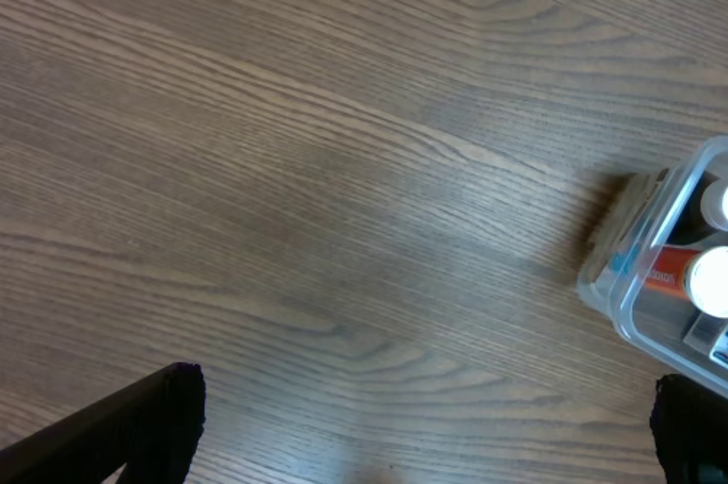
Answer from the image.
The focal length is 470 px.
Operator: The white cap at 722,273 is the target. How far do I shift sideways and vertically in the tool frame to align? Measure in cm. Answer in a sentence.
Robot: It's 14.1 cm right and 4.7 cm down.
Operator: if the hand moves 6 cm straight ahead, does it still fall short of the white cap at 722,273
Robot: yes
